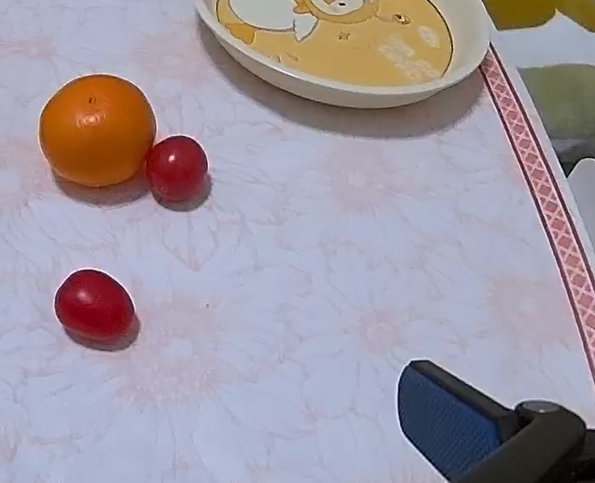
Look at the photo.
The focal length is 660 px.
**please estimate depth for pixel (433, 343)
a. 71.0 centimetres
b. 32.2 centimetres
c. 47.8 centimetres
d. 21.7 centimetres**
b

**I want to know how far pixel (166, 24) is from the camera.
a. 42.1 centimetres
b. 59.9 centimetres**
a

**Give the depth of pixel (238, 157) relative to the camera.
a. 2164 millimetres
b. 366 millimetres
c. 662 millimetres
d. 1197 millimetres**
b

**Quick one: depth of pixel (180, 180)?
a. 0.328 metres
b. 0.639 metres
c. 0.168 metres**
a

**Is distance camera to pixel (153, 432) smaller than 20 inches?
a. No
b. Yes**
b

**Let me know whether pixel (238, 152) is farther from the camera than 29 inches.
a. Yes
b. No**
b

